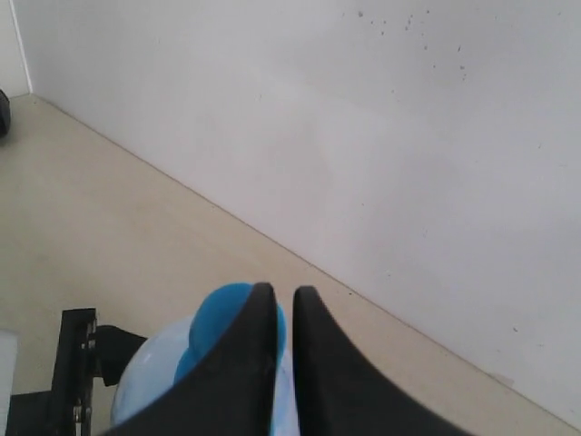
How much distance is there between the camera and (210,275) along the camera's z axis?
48.7 centimetres

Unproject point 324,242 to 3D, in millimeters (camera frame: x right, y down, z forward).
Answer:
(39, 47, 491)

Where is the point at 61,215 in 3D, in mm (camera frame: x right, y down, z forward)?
(-273, 20, 541)

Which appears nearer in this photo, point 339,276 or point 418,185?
point 418,185

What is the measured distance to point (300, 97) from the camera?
1.380ft

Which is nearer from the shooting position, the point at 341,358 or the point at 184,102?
the point at 341,358

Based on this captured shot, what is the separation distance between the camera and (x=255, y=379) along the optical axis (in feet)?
0.24

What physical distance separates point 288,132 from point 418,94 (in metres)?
0.14

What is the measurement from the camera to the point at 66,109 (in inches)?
28.72

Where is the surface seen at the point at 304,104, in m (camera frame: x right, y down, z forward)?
(0.014, -0.090, 0.421)

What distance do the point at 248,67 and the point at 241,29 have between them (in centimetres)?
3.5

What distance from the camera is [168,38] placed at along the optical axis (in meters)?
0.50

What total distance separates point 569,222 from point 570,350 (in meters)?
0.12

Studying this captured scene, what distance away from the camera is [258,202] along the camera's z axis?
1.739 ft

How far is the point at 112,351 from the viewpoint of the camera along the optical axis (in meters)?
0.27

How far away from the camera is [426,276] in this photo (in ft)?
1.40

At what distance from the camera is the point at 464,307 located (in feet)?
1.36

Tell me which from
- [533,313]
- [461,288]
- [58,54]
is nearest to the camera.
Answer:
[533,313]

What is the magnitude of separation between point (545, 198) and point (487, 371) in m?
0.20

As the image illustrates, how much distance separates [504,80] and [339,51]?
0.428 ft

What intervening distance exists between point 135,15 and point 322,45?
25.8cm

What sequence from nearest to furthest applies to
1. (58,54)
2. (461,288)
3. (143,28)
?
(461,288) < (143,28) < (58,54)
